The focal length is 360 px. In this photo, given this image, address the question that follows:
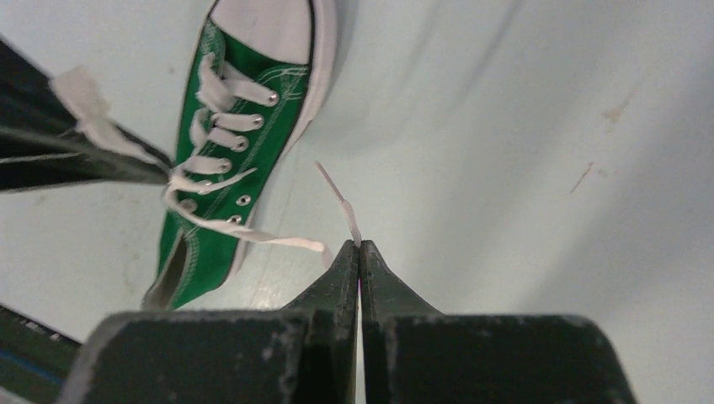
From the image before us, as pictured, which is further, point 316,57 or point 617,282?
point 617,282

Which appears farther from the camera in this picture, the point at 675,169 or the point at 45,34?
the point at 45,34

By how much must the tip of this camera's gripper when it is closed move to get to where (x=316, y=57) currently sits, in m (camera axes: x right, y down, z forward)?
(-0.026, -0.107, 0.073)

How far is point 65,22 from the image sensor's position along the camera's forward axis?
274 mm

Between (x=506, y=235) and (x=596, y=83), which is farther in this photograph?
(x=506, y=235)

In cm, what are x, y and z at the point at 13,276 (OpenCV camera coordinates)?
(-35.9, 7.6, 37.1)

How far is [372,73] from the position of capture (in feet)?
0.84

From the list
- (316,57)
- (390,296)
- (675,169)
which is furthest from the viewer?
(675,169)

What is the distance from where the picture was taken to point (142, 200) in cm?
31.8

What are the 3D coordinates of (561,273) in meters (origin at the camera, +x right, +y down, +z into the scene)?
(0.161, 0.056, 0.288)

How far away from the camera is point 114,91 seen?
0.944 ft

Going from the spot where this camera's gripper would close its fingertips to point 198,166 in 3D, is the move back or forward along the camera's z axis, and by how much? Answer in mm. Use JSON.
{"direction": "forward", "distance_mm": 75}

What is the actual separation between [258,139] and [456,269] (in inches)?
7.35

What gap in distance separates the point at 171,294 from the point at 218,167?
0.401 ft

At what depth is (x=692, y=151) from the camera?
0.24 m

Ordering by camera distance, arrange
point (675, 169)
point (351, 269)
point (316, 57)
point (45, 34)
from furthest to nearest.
1. point (45, 34)
2. point (675, 169)
3. point (316, 57)
4. point (351, 269)

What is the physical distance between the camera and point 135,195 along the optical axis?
318 millimetres

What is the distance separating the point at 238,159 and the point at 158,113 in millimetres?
108

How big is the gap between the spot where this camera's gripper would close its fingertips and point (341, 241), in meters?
0.16

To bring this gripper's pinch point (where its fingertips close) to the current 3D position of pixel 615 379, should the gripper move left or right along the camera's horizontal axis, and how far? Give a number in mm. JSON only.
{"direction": "right", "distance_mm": 23}

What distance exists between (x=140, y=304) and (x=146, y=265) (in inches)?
1.94

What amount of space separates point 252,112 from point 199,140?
3.8 cm

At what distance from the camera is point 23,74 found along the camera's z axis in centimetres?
13.7

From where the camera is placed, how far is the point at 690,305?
0.28 metres

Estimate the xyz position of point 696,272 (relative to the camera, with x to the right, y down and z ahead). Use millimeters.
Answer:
(256, 53, 272)

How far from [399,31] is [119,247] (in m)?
0.31

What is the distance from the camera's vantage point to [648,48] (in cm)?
22.8
